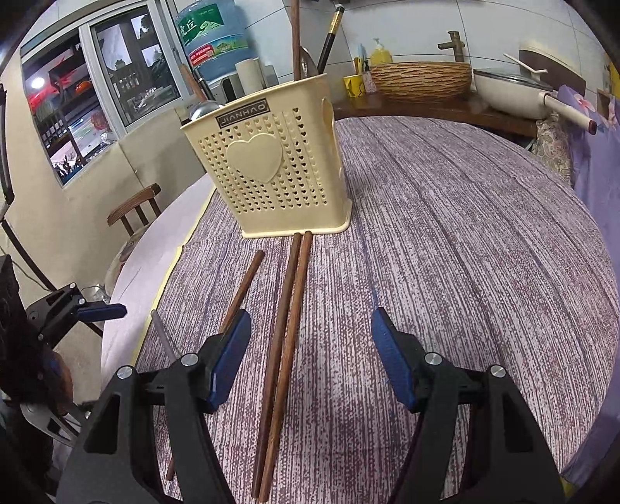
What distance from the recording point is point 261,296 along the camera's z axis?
21.2 cm

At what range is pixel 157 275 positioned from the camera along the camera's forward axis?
0.941 feet

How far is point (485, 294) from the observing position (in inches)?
5.83

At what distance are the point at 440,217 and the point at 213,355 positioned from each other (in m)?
0.236

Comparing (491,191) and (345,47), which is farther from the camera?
(345,47)

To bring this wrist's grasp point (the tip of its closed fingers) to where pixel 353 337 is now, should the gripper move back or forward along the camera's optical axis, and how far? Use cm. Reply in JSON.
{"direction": "forward", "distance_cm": 3.2}

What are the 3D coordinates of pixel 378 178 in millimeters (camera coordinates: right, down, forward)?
(93, -98, 308)

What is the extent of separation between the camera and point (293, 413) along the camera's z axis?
0.425ft

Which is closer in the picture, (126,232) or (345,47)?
(126,232)

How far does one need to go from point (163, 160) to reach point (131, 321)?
2.868 feet

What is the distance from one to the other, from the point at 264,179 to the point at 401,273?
15.0cm

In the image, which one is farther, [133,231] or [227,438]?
[133,231]

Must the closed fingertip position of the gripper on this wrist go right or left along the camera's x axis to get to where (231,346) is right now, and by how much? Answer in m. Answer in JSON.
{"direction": "left", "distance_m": 0.033}

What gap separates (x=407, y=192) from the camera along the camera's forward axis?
0.269 metres

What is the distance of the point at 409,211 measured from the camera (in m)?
0.242

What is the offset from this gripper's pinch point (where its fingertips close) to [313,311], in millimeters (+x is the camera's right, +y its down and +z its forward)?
(1, 12, 57)

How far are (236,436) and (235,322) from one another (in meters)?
0.099

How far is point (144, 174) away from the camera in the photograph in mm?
789

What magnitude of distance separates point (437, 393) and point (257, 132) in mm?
209

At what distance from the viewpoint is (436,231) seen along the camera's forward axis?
0.689 ft

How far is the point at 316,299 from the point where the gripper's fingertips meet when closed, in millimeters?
65

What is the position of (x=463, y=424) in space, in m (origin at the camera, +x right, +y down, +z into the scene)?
(0.091, 0.104, 0.091)

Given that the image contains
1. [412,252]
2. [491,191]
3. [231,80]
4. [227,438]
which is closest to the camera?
[227,438]

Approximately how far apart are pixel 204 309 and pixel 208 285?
0.108ft

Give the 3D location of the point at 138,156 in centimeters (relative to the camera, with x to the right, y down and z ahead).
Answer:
(-71.1, -39.3, 74.4)

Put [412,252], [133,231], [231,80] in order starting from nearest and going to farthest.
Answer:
[412,252] → [231,80] → [133,231]

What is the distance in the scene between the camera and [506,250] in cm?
16.6
